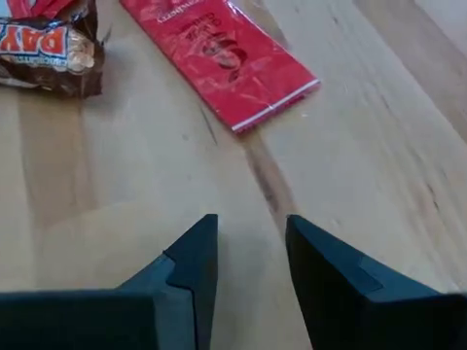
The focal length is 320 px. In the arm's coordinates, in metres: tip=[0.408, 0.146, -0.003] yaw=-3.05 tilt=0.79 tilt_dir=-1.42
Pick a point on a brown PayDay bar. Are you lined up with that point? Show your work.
Brown PayDay bar: at (17, 49)
Where the gripper would land if lowered vertically: (258, 233)
Error right in the picture ≈ -0.099 m
Error up in the picture ≈ 0.072 m
Picture right, in the arm's axes = (cos(yaw), sin(yaw)) = (cos(-3.05), sin(-3.05)) = (-0.996, -0.091)
Picture up, in the arm's axes = (-sin(yaw), cos(yaw)) = (0.091, -0.996)
Move = error right · picture right + error up · picture up = -0.099 · (-0.996, -0.091) + 0.072 · (0.091, -0.996) = (0.105, -0.063) m
Target = tip + move = (0.408, 0.146) + (0.105, -0.063) = (0.513, 0.083) m
Distance to move = √(0.105² + (-0.063)²) = 0.122 m
Lined up (within 0.02 m)? 0.122 ≥ 0.02, so no
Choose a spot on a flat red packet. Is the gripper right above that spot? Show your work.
Flat red packet: at (219, 58)
Where the gripper would land if lowered vertically: (258, 233)
Error right in the picture ≈ -0.016 m
Error up in the picture ≈ 0.082 m
Picture right, in the arm's axes = (cos(yaw), sin(yaw)) = (cos(-3.05), sin(-3.05)) = (-0.996, -0.091)
Picture up, in the arm's axes = (-sin(yaw), cos(yaw)) = (0.091, -0.996)
Move = error right · picture right + error up · picture up = -0.016 · (-0.996, -0.091) + 0.082 · (0.091, -0.996) = (0.023, -0.080) m
Target = tip + move = (0.408, 0.146) + (0.023, -0.080) = (0.431, 0.066) m
Distance to move = √(0.023² + (-0.080)²) = 0.083 m
Lined up (within 0.02 m)? 0.083 ≥ 0.02, so no
